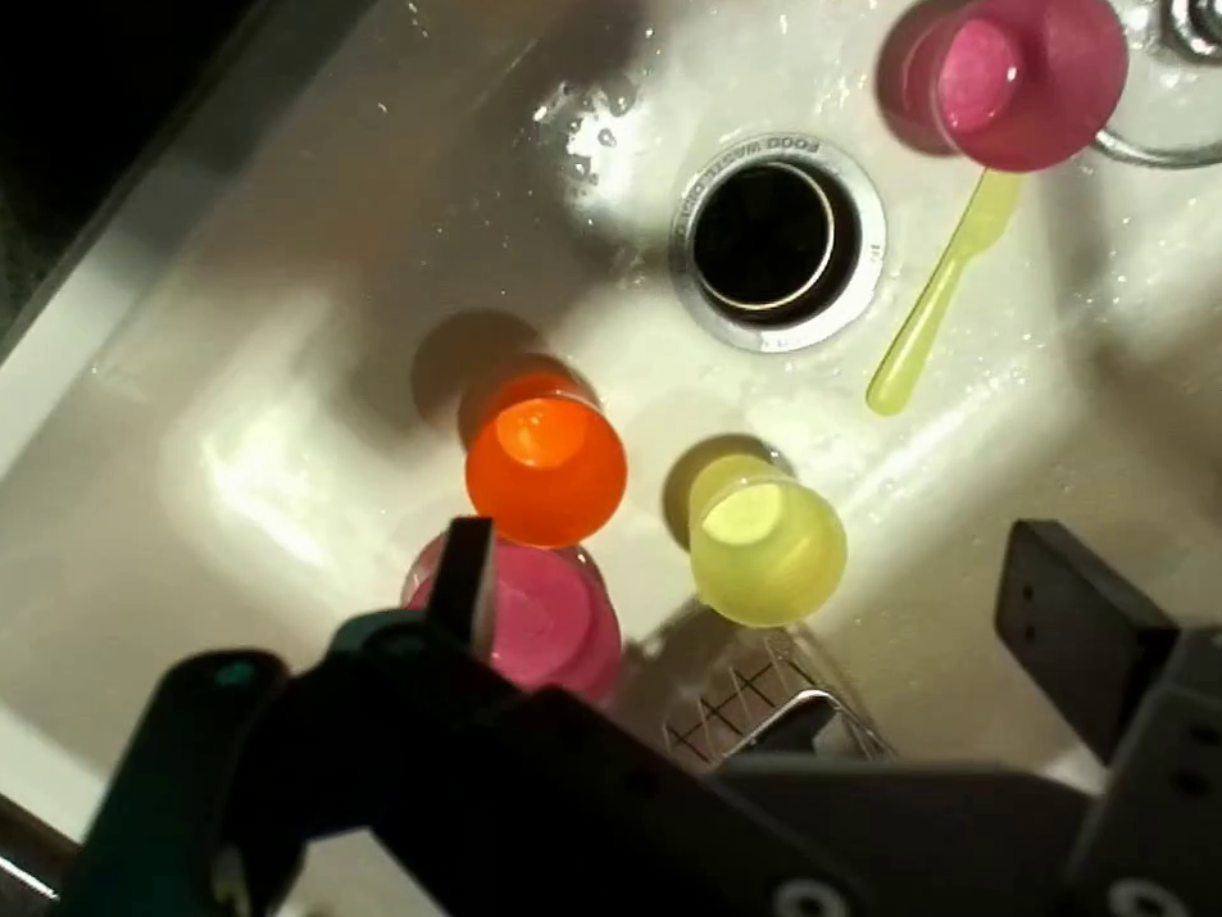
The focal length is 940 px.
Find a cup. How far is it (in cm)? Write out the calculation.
Location: (764, 527)
Edges: (768, 459), (768, 626)
Span in the image = 626 - 459 = 167 px
True span ~ 9.2 cm
Distance from the camera = focal length * true span / span in the image = 940 * 9.2 / 167 = 51.8 cm
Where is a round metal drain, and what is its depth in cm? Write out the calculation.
Location: (782, 226)
Edges: (755, 350), (801, 135)
Span in the image = sqrt((801 - 755)**2 + (350 - 135)**2) = 220 px
True span ~ 11.1 cm
Distance from the camera = focal length * true span / span in the image = 940 * 11.1 / 220 = 47.4 cm
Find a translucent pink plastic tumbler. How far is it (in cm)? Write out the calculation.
Location: (1016, 66)
Edges: (902, 82), (1123, 82)
Span in the image = 1123 - 902 = 221 px
True span ~ 10.0 cm
Distance from the camera = focal length * true span / span in the image = 940 * 10.0 / 221 = 42.5 cm
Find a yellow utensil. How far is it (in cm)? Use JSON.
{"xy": [981, 226], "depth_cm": 48.9}
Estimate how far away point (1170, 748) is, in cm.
9.0
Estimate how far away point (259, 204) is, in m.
0.481
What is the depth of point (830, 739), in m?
0.446
